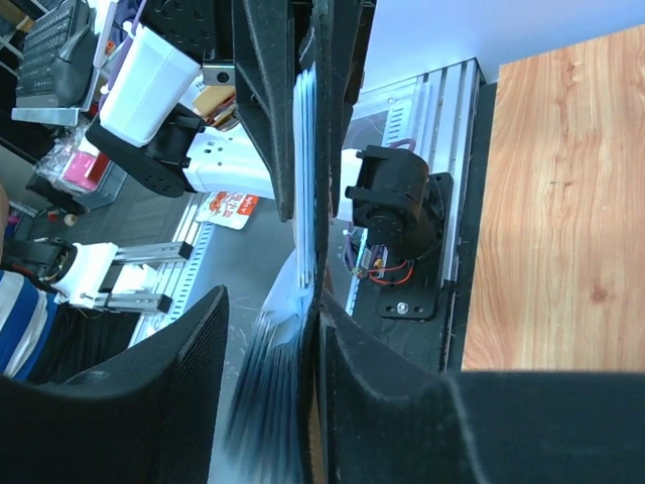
The distance between the camera and the spot at (47, 151) comes out to 357.0 centimeters.
Of the spot at (142, 191) and the spot at (576, 394), the one sitting further away is the spot at (142, 191).
Looking at the spot at (287, 203) and the spot at (434, 420), the camera sits closer to the spot at (434, 420).
The spot at (108, 150) and the spot at (473, 75) differ in depth, and the closer of them is the spot at (108, 150).
The actual distance between the spot at (287, 203) and the spot at (473, 75) is close to 58.5 centimeters.
The estimated distance from the spot at (434, 420) to the spot at (108, 150) is 48.4 centimeters.
